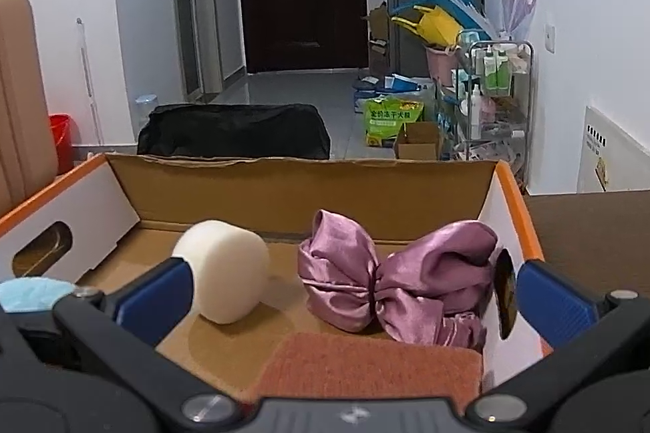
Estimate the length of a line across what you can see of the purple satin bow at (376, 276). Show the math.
Actual span ≈ 11.3 cm
Endpoints: (298, 270), (488, 286)
Span in pixels = √((488 - 298)² + (286 - 270)²) = 191 px
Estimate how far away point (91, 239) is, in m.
0.347
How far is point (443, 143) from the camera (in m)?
2.175
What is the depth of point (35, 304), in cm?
23.1
